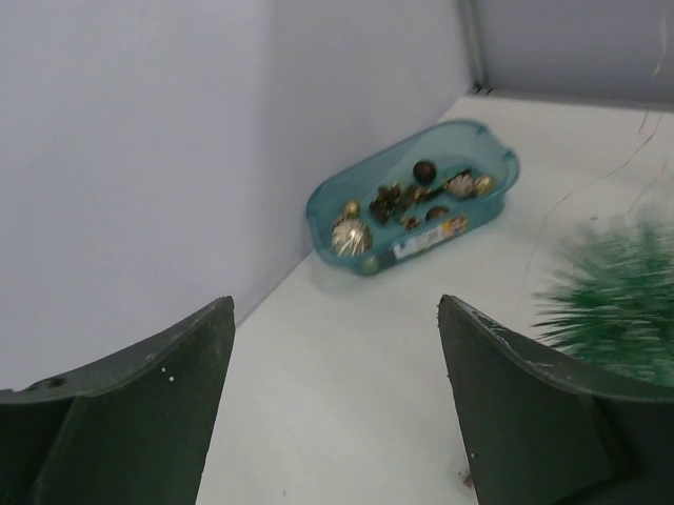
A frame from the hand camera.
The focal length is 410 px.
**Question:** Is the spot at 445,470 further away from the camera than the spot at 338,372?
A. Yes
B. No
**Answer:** B.

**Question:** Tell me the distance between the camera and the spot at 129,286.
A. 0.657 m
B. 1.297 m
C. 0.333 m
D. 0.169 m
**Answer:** A.

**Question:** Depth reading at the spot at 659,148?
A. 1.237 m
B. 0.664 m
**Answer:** B.

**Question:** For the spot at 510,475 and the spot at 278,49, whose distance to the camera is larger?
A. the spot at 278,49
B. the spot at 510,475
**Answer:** A.

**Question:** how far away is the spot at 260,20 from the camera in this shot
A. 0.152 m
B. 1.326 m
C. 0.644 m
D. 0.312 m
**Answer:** C.

